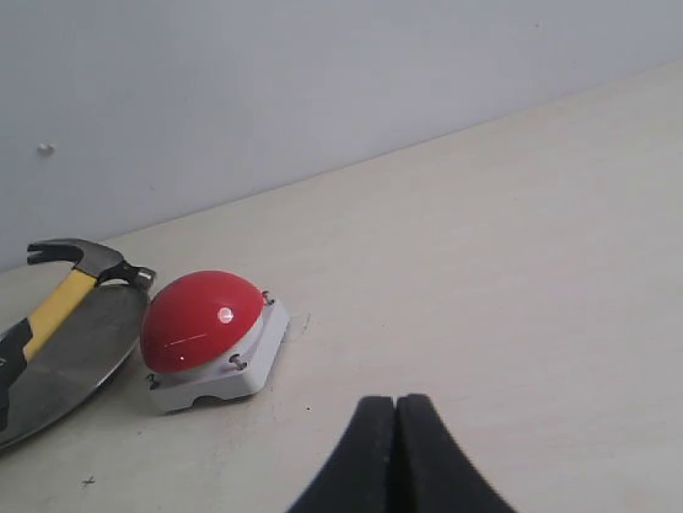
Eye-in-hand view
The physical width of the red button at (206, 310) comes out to nine centimetres.
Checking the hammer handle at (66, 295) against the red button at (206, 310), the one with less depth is the red button.
